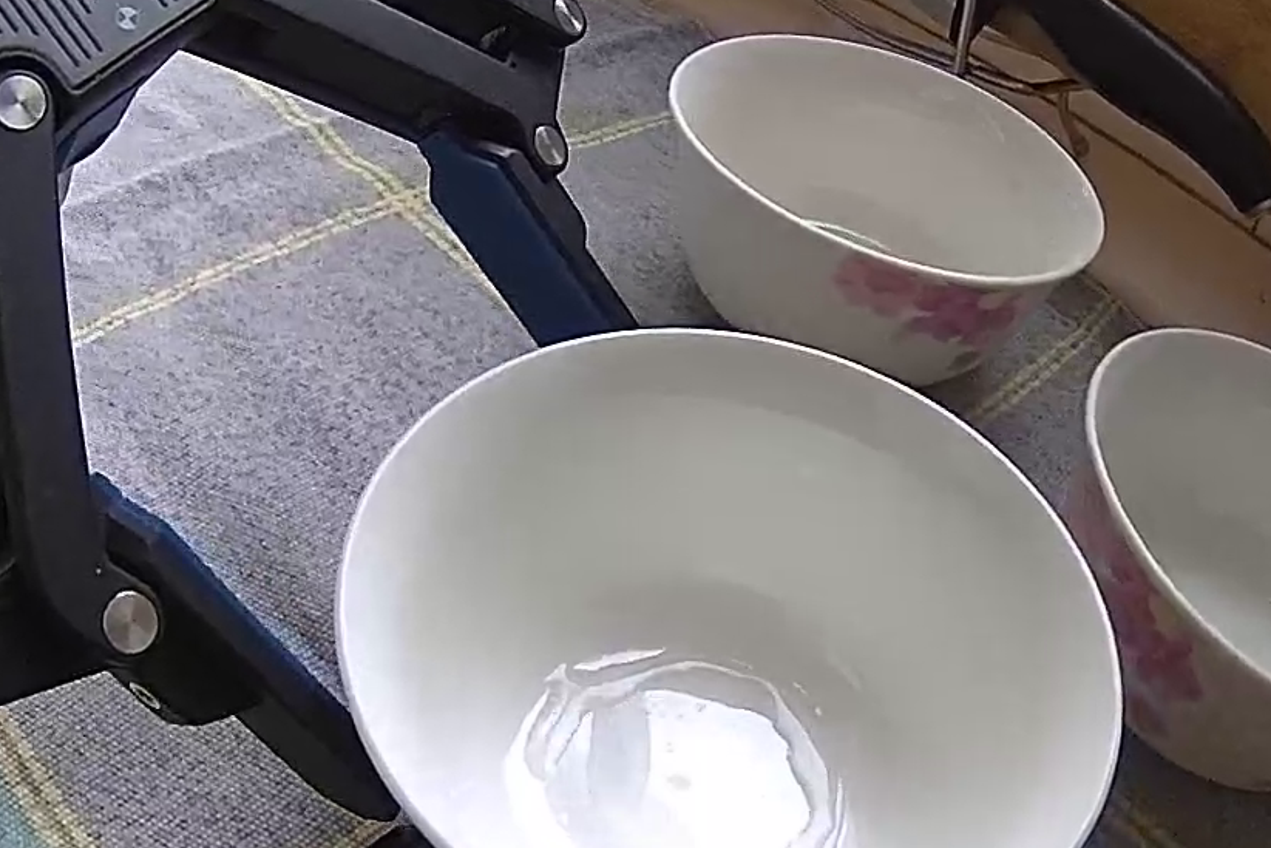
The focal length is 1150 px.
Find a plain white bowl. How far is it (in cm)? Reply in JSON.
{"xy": [718, 651], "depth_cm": 18.0}
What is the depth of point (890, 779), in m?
0.163
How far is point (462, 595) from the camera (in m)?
0.158
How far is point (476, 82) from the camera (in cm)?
16.5
